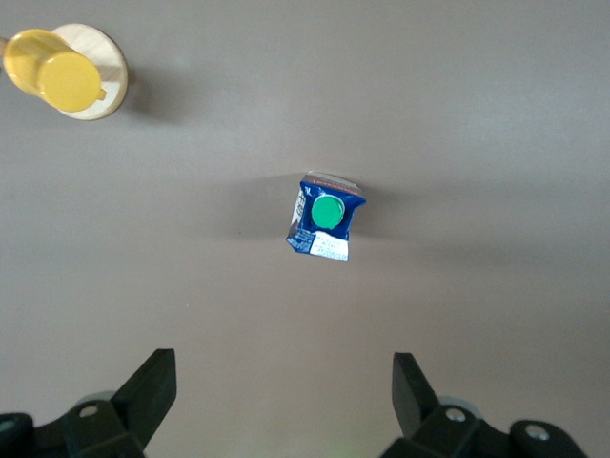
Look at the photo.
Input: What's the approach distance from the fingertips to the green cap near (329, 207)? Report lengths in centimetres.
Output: Approximately 20.4 cm.
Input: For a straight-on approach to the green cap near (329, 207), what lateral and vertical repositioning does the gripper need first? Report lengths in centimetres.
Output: Right by 3.1 cm, then up by 7.0 cm.
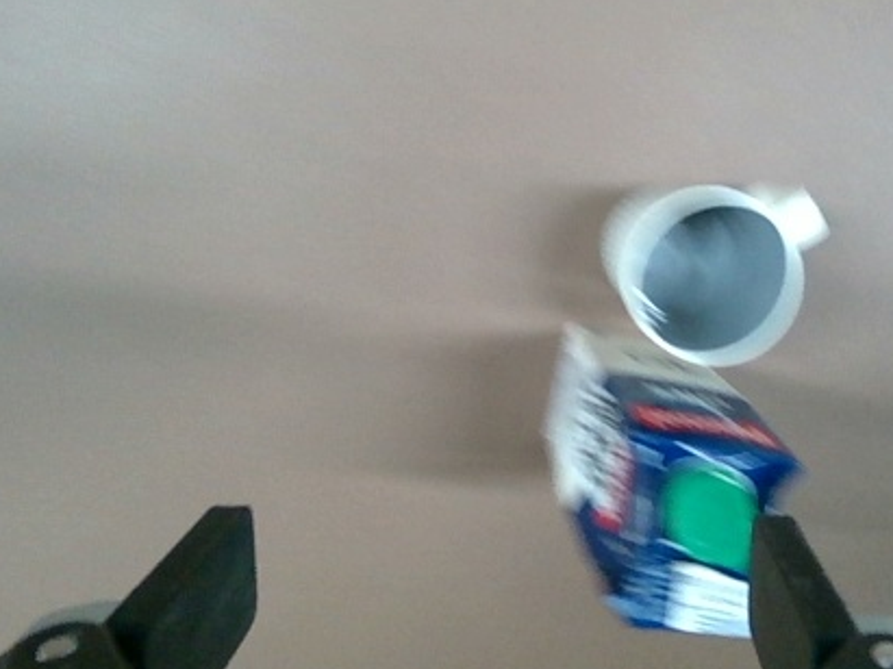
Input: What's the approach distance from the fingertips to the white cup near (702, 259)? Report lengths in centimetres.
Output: Approximately 33.1 cm.
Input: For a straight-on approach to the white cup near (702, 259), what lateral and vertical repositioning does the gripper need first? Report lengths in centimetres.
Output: Right by 9.5 cm, then up by 2.3 cm.
